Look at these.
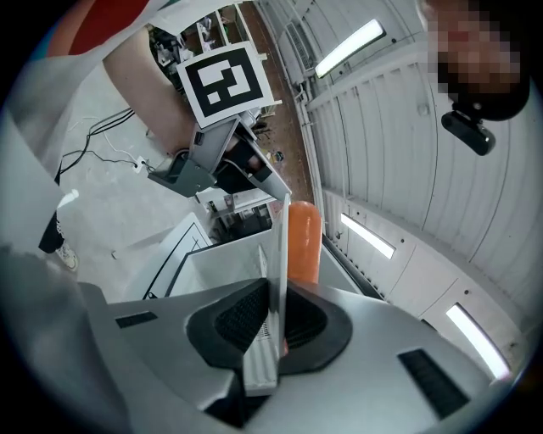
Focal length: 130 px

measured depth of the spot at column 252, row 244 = 0.395 metres
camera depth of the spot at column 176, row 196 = 1.590 metres
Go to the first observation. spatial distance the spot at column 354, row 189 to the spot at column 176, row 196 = 2.993 metres
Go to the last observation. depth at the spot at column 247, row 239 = 0.391 metres
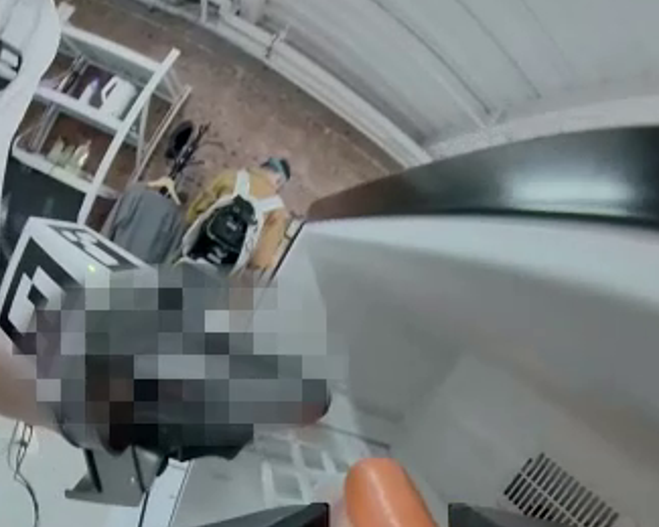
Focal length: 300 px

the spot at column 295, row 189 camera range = 2.769 metres
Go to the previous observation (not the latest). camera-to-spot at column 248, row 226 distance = 2.442 metres
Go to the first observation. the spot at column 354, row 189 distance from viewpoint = 2.158 metres
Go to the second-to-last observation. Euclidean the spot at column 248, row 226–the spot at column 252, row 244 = 2.089 metres
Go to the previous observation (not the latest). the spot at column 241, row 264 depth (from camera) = 0.399 metres
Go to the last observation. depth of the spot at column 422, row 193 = 0.104 metres
